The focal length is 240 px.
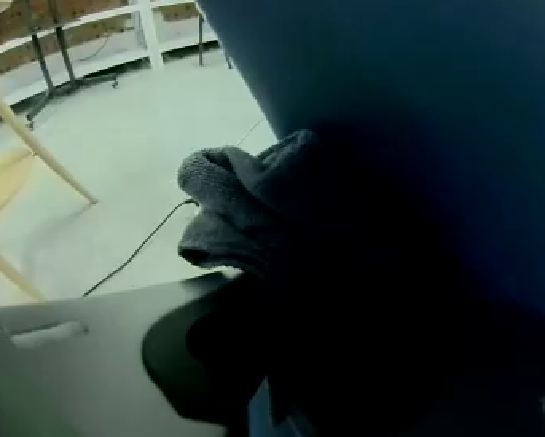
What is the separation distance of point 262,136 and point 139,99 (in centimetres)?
103.6

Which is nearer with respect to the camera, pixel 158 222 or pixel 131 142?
pixel 158 222

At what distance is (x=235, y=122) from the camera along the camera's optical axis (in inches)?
44.96

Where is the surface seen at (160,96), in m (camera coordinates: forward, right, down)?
(1.433, -0.789, -0.766)

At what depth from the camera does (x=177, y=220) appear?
0.767 meters

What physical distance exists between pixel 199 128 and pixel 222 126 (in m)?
0.115

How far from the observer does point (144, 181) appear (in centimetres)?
90.0

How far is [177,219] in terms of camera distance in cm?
77.1

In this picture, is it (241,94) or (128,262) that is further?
(241,94)

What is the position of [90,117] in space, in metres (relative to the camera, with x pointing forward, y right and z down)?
(1.296, -1.198, -0.551)

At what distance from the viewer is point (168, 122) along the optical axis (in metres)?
1.192

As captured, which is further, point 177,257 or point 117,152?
point 117,152

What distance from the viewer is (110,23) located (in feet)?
5.729

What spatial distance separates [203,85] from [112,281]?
138.9cm

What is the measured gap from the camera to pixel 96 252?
0.709m

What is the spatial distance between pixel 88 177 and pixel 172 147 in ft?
1.291

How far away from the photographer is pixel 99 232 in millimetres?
757

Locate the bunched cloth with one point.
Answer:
[233,201]
